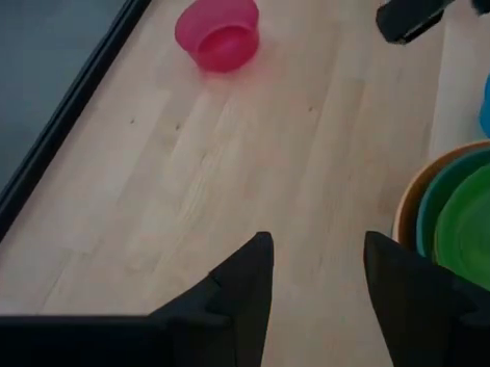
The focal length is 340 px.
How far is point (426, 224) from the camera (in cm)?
24.2
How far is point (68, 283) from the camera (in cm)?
37.8
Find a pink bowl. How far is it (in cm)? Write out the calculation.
Position in the image: (216, 32)
Edges: (175, 36), (258, 36)
Apparent span = 258 - 175 = 83 px
Real span ~ 11.4 cm
Distance from the camera = focal length * real span / apparent span = 340 * 11.4 / 83 = 46.7 cm
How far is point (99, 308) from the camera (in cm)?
36.0
